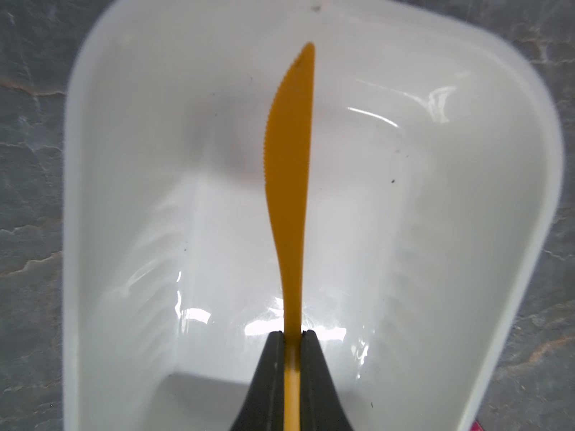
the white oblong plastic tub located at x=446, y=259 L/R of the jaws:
Right
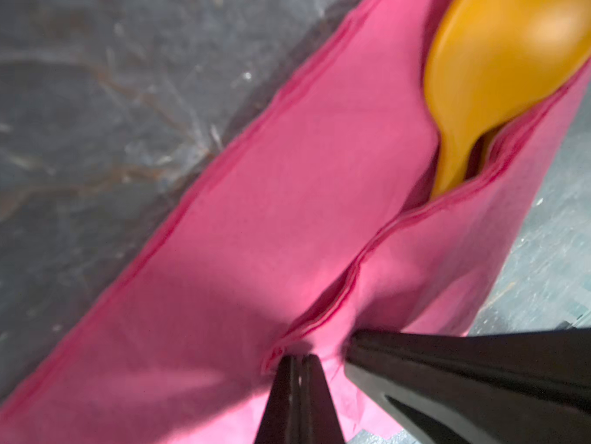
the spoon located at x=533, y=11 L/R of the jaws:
Right
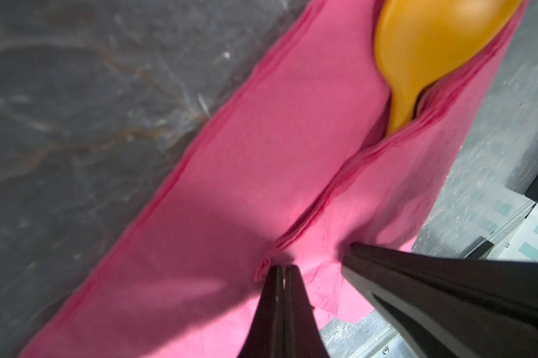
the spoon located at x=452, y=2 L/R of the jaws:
Right
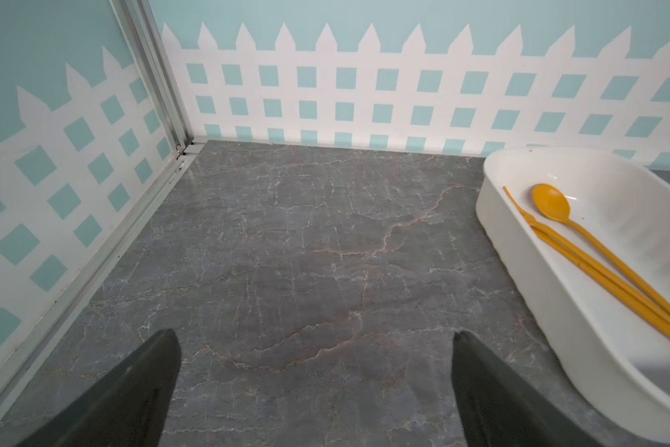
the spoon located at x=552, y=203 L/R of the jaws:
Right
